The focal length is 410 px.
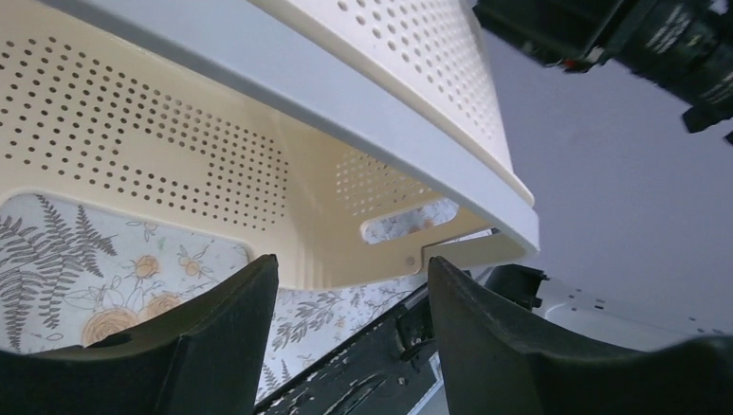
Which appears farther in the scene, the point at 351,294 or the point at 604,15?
the point at 351,294

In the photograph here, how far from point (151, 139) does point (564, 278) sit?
75.8 cm

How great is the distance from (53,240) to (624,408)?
358 mm

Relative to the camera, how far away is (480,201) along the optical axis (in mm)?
196

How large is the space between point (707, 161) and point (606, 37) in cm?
49.8

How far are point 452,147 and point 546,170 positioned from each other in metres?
0.65

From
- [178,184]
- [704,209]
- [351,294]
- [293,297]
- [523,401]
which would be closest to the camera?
[523,401]

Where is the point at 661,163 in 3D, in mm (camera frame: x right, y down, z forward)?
(474, -71, 657)

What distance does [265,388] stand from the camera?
384 mm

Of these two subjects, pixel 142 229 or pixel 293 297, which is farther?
pixel 293 297

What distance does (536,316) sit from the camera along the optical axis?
0.09 metres

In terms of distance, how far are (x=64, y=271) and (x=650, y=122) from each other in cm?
78.6

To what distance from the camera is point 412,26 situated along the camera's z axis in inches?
7.88

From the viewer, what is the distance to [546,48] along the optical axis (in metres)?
0.29

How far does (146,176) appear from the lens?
1.146ft

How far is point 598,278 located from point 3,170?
2.809 ft

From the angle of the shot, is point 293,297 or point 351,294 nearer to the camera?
point 293,297

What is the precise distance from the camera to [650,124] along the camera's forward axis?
0.65 m

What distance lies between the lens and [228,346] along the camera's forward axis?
90 millimetres

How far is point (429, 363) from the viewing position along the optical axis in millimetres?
552

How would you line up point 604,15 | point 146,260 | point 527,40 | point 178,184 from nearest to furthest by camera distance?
point 604,15 < point 527,40 < point 146,260 < point 178,184

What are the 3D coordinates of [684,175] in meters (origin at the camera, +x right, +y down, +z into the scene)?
(0.500, -0.050, 0.643)

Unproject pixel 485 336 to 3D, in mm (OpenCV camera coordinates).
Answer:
(24, 26, 83)
